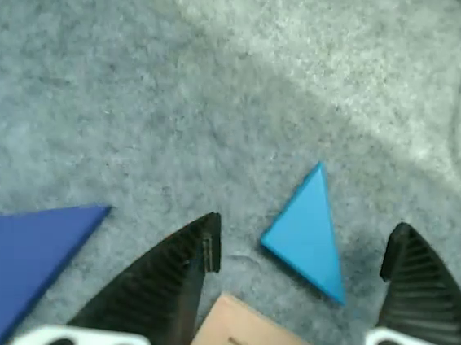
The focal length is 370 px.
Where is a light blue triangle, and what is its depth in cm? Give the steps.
Location: (309, 224)
Opposite edges: (261, 244), (334, 232)
Span in the image = sqrt((334 - 261)^2 + (244 - 232)^2) = 74 px
True span ≈ 2.5 cm
Distance = focal length * true span / span in the image = 370 * 2.5 / 74 = 12.5 cm
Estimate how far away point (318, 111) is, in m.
0.139
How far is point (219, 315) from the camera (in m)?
0.117
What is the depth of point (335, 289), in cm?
11.9
